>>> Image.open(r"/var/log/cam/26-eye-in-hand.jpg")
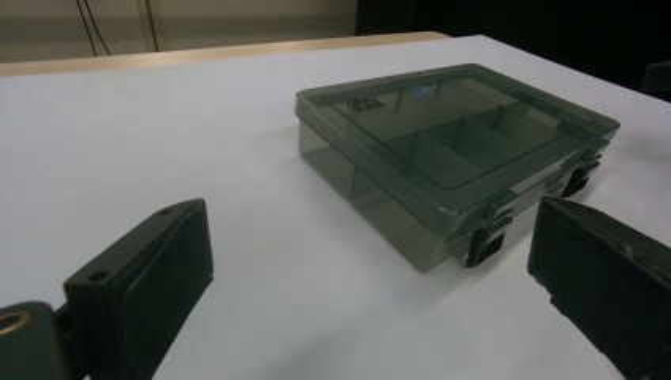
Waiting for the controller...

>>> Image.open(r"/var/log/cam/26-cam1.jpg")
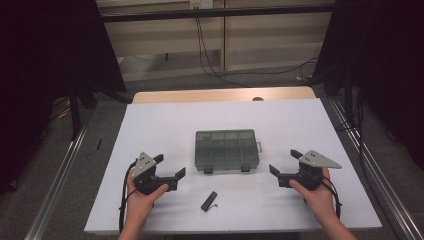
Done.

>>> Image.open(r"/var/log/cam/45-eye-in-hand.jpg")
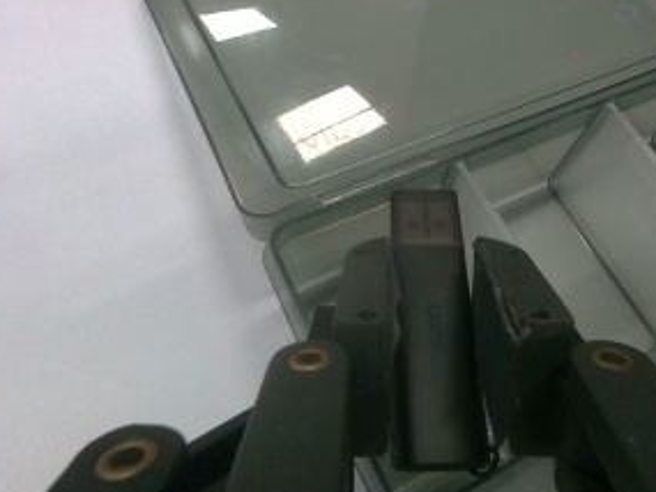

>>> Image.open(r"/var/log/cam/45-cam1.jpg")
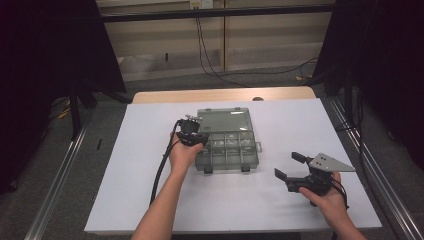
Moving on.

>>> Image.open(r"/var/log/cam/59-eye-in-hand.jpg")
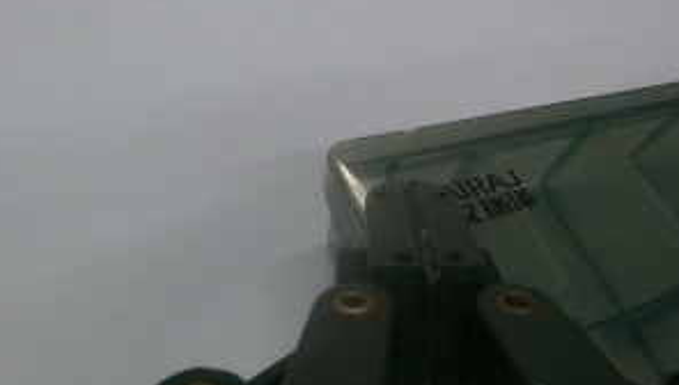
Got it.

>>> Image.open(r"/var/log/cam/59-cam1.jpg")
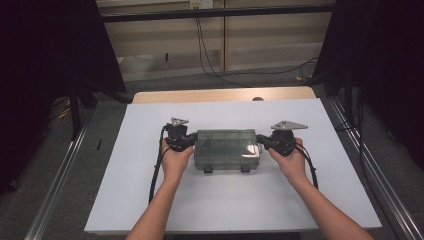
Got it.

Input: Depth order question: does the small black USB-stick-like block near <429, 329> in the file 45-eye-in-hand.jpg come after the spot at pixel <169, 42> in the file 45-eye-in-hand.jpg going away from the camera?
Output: no
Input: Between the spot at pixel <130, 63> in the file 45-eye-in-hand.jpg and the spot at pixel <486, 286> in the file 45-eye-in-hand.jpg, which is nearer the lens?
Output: the spot at pixel <486, 286> in the file 45-eye-in-hand.jpg
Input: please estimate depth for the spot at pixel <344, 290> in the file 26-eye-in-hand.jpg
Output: about 16.7 cm
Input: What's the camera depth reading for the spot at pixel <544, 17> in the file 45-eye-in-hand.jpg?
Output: about 20.0 cm
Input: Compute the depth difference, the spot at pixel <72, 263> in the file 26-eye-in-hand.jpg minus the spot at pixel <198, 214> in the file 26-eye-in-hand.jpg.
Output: about 7.5 cm
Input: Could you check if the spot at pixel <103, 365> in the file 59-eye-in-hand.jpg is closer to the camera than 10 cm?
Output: no
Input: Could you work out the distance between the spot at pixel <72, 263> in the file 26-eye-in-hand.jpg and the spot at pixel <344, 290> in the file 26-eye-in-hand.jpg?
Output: about 13.0 cm
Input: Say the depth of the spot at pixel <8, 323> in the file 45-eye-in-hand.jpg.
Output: about 14.5 cm
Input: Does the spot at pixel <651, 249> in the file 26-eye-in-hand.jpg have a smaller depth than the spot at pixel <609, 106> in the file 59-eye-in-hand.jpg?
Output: yes
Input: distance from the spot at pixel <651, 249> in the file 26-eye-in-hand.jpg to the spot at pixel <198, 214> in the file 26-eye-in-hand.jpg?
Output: about 9.9 cm
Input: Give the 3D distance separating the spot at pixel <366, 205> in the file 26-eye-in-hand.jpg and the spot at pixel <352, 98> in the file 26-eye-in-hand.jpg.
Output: about 9.2 cm
